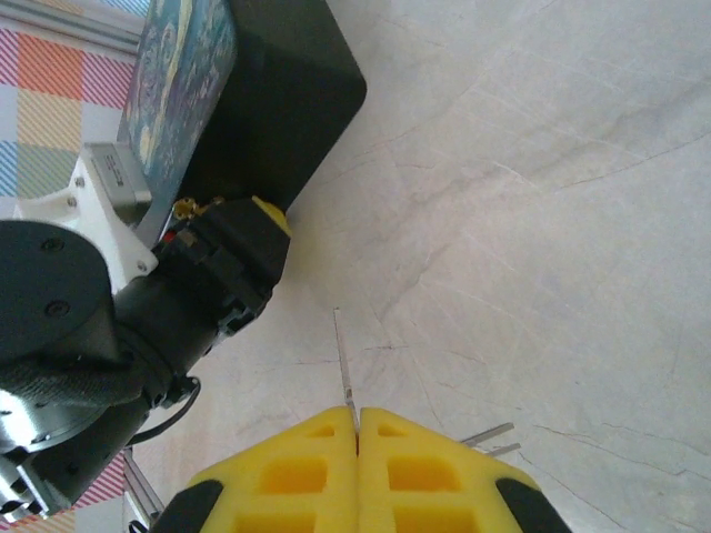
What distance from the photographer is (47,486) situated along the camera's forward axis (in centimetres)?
16.7

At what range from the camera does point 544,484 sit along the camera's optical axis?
0.175 meters

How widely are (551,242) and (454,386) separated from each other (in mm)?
83

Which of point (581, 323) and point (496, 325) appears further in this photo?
point (496, 325)

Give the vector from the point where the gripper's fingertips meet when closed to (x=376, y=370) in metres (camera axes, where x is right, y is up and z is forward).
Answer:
(0.014, -0.025, 0.163)

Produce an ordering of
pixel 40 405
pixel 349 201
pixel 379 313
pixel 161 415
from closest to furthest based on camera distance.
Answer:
pixel 40 405 → pixel 379 313 → pixel 349 201 → pixel 161 415

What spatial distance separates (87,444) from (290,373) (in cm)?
16.9

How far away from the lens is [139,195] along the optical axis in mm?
254

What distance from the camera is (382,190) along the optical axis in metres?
0.253

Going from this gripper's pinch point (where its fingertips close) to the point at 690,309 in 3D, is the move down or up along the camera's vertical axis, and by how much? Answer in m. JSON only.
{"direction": "up", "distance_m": 0.022}

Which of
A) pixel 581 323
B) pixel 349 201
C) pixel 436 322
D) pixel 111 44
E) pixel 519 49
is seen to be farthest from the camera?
pixel 111 44

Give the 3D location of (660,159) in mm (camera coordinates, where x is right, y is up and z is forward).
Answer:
(104, 36, 145)

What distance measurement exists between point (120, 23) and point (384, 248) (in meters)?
0.741

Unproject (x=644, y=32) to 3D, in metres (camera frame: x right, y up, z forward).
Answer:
(0.101, 0.081, 0.149)

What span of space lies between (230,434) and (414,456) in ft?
1.284

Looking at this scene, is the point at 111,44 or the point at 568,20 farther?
the point at 111,44

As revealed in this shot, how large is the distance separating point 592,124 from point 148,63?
0.324 meters

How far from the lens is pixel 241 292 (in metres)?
0.231

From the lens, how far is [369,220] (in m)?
0.261

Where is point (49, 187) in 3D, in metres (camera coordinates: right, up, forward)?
(-0.496, 0.134, 0.713)

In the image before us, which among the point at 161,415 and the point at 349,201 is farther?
the point at 161,415

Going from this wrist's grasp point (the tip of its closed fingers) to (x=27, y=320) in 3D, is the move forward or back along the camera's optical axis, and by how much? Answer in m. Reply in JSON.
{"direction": "forward", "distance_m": 0.032}

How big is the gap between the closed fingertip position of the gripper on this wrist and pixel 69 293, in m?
0.102

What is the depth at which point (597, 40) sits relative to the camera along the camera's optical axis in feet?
0.528

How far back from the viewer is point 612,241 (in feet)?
0.513

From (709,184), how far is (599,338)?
0.061m

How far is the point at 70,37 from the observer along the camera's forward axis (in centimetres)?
72.6
